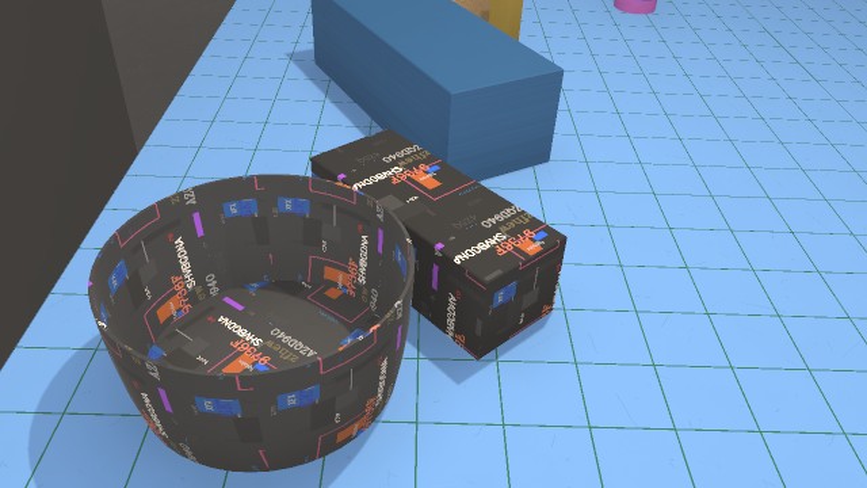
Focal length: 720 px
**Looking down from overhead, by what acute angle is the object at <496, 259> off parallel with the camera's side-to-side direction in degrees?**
Roughly 48 deg.

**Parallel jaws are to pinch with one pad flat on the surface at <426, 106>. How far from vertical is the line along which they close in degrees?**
Roughly 90 deg.

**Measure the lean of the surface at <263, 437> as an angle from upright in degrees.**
Roughly 6 deg.

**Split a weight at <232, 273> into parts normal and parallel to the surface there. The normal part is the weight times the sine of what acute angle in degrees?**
Roughly 9 deg.

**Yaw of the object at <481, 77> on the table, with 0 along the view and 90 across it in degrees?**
Roughly 32 deg.

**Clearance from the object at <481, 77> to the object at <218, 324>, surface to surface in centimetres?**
Roughly 11.6 cm.

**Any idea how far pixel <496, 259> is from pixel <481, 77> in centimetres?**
Roughly 16.5 cm.

